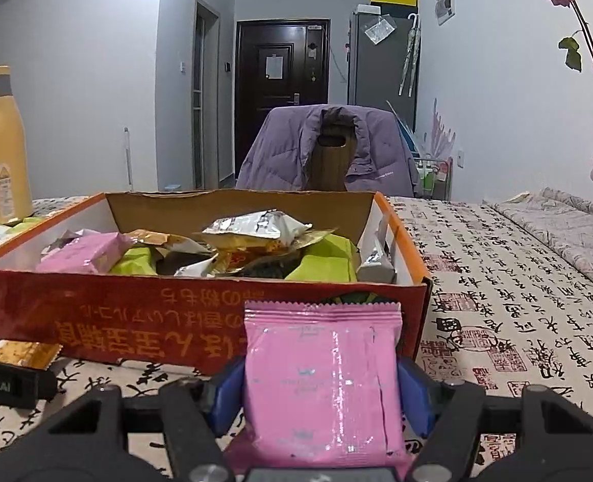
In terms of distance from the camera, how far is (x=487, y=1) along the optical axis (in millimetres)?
1311

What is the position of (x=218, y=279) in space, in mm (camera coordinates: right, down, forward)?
(-40, 20, 194)

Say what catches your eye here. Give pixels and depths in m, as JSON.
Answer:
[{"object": "pink packet", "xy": [321, 381], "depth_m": 0.123}]

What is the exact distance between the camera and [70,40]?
7.873 ft

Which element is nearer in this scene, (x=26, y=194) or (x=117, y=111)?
(x=26, y=194)

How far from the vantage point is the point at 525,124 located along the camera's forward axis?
110.6cm

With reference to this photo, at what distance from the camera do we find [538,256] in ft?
1.412

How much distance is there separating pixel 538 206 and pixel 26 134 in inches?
143.49

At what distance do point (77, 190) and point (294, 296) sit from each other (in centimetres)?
323.2

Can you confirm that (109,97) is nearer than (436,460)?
No

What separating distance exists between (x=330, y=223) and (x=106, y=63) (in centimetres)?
290.7

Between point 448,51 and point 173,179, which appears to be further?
point 173,179

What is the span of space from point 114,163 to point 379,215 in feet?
9.426

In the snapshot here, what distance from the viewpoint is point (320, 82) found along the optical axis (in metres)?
4.474

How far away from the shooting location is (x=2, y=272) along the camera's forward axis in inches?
8.13

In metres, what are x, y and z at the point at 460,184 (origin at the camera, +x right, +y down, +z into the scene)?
(0.841, -0.309, 1.834)

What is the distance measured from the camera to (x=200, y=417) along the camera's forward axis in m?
0.075

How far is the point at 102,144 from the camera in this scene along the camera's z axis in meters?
2.679
